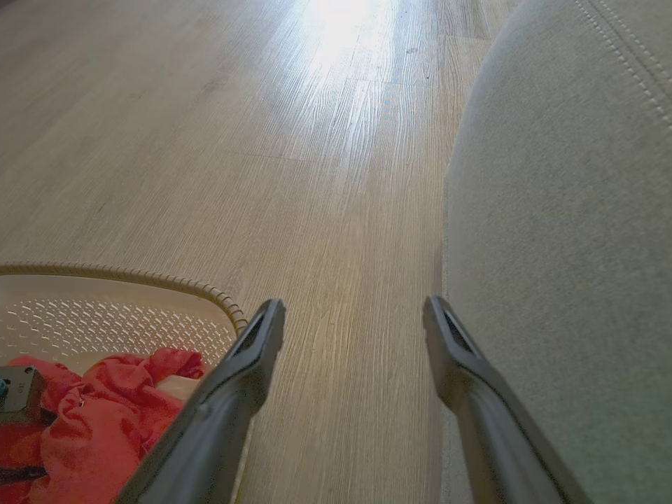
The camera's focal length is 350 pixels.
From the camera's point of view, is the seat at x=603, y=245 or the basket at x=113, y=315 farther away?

The basket lies farther out.

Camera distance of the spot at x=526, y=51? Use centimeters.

Close to 23.8 centimeters.

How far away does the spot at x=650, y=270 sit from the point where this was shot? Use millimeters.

The depth is 111 millimeters.

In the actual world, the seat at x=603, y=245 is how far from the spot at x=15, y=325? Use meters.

I'd say 0.441 meters.

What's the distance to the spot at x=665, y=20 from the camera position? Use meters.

It's roughly 0.151 meters from the lens.

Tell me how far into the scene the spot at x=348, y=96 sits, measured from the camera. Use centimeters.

The depth is 71.3 centimeters.

